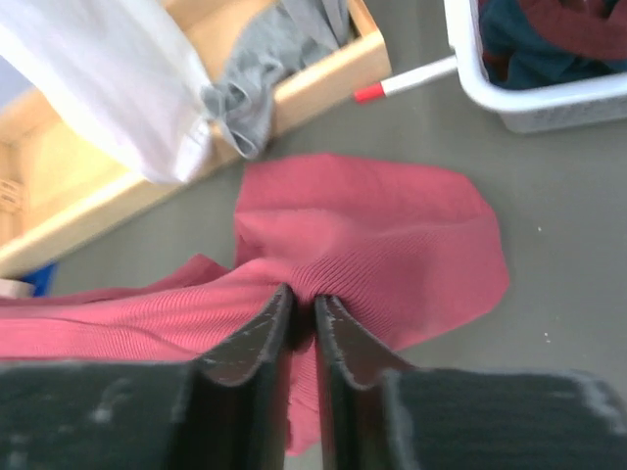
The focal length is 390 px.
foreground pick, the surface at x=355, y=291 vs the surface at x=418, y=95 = The surface at x=355, y=291
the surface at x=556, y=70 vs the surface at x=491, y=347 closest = The surface at x=556, y=70
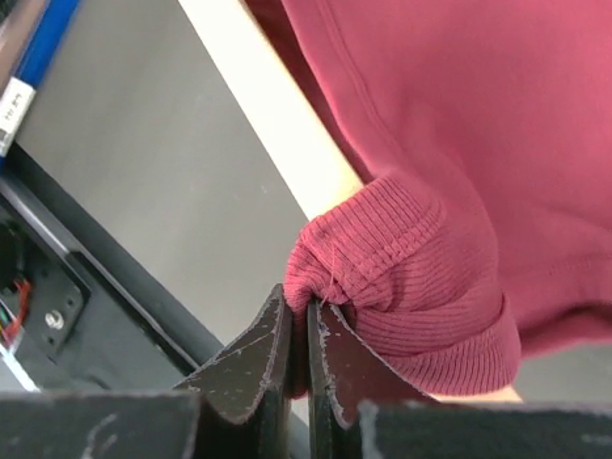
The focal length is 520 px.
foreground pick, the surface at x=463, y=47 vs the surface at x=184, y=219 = The surface at x=463, y=47
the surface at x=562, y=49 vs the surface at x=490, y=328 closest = The surface at x=490, y=328
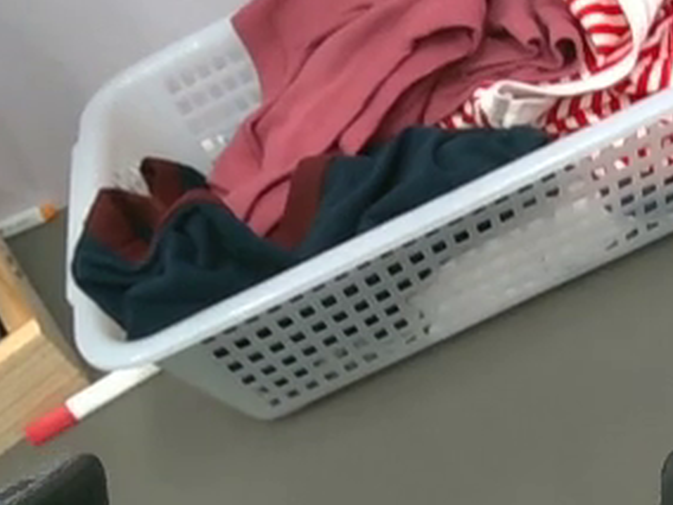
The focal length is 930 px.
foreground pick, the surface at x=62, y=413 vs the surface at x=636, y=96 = The surface at x=636, y=96
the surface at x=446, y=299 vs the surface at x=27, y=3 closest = The surface at x=446, y=299
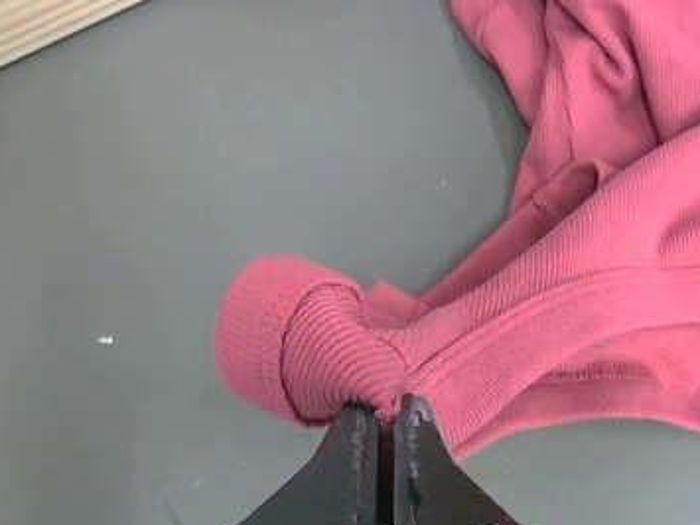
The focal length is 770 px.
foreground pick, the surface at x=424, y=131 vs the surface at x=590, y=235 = The surface at x=590, y=235
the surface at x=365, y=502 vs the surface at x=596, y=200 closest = The surface at x=365, y=502
